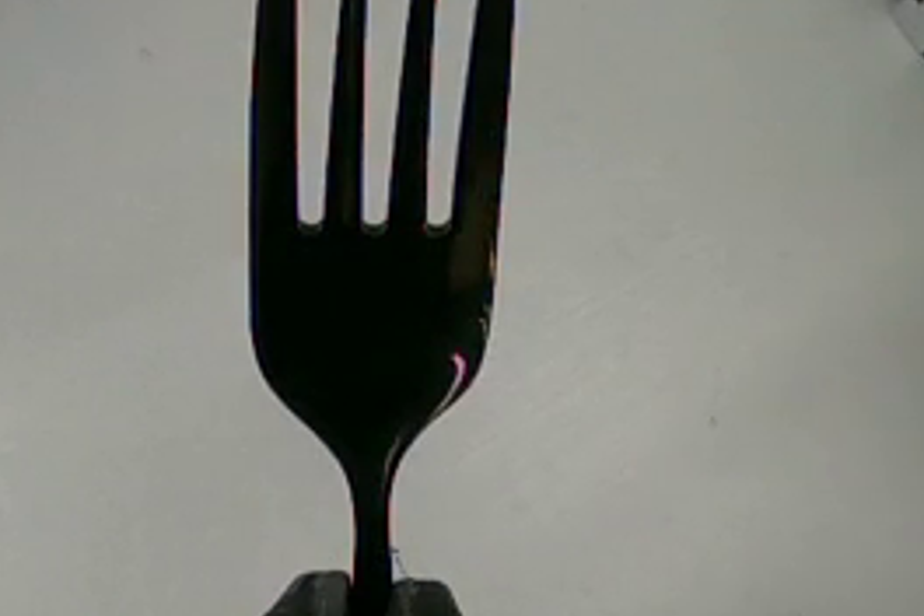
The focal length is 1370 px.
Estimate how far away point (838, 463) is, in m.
0.451
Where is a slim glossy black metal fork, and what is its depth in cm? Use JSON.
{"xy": [369, 316], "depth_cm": 13.6}
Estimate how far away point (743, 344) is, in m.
0.450
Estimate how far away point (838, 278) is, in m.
0.462
